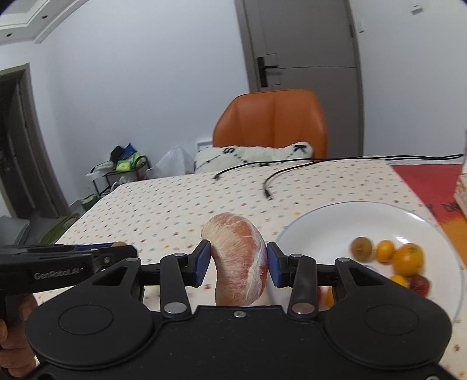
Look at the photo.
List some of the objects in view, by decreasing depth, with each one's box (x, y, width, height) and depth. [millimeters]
- small black side table: [90, 156, 61, 43]; 1854 mm
- white plastic bag: [147, 145, 46, 34]; 1597 mm
- gray door: [243, 0, 120, 157]; 1278 mm
- white patterned cushion: [195, 142, 118, 31]; 832 mm
- orange leather chair: [213, 90, 114, 68]; 815 mm
- large white plate: [267, 202, 196, 119]; 244 mm
- brown round fruit: [350, 237, 23, 24]; 202 mm
- orange fruit: [376, 240, 19, 23]; 190 mm
- orange fruit: [392, 243, 32, 34]; 159 mm
- orange fruit: [390, 275, 19, 13]; 151 mm

